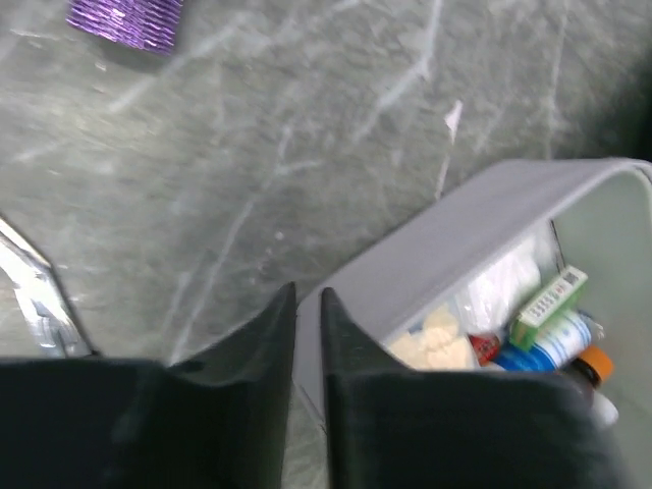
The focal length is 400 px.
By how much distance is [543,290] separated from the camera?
27.0 cm

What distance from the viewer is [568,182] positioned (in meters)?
0.202

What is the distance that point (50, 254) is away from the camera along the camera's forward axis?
18.5 centimetres

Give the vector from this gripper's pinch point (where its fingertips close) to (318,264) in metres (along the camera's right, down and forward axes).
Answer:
(0.002, -0.007, 0.089)

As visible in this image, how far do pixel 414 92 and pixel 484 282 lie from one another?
0.129 metres

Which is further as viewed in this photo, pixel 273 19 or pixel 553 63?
pixel 553 63

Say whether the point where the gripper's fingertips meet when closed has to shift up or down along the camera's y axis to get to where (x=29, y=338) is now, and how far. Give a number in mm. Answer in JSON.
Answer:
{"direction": "down", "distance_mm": 26}

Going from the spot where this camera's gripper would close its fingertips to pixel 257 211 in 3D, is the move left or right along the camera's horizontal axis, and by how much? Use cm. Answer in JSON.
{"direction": "left", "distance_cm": 3.1}

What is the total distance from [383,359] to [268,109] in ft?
0.547

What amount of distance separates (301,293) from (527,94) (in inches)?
8.27

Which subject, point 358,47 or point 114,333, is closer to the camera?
point 114,333

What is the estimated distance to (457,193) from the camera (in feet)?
0.847

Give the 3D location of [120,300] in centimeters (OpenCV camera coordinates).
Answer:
(-10.3, 2.7, 20.0)

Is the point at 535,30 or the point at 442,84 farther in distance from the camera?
the point at 535,30

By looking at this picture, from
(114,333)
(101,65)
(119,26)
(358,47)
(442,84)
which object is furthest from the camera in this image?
(442,84)

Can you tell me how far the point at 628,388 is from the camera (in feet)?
1.034

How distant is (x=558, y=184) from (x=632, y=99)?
19.1 cm

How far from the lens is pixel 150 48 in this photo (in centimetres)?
16.2

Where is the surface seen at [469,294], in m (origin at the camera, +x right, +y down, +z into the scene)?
(0.093, 0.031, 0.256)

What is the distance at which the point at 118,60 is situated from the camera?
0.597 ft

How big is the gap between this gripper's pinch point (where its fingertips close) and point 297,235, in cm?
8.5

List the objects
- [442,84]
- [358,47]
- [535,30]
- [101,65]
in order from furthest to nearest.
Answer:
[535,30] → [442,84] → [358,47] → [101,65]

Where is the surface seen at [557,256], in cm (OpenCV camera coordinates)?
(16.8, 0.7, 28.5)

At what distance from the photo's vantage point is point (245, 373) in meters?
0.071

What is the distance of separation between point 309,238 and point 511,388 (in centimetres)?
20.3

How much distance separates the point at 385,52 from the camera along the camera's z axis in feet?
0.758

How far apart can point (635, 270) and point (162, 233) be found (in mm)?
287
